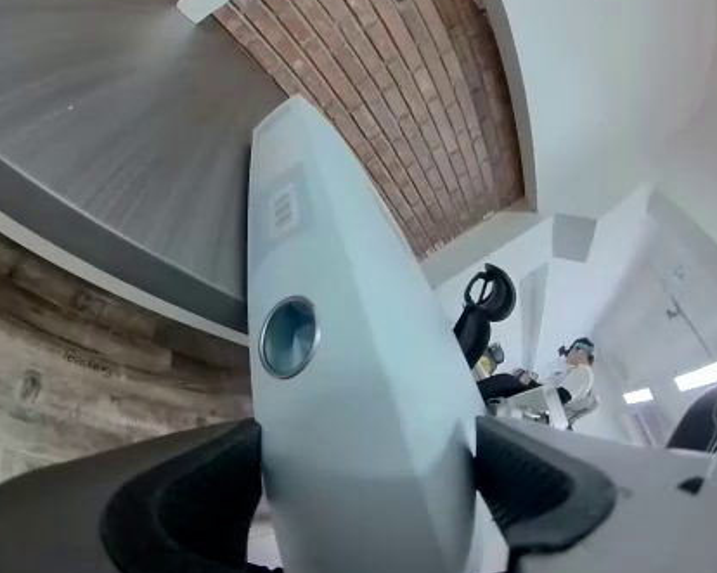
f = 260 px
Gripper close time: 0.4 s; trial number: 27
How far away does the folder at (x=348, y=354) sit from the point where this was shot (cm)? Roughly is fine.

around 8 centimeters

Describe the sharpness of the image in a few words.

Slightly soft and blurry

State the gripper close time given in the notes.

0.4 s

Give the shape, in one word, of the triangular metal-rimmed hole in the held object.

Round

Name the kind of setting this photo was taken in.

An indoor room

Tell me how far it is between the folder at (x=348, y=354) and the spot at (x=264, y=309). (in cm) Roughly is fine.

around 4 centimeters

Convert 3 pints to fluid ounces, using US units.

3 US pints is 48 US fluid ounces.

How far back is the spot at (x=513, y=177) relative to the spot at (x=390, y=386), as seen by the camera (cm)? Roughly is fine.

around 104 centimeters

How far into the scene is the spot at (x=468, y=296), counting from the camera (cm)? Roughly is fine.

around 90 centimeters

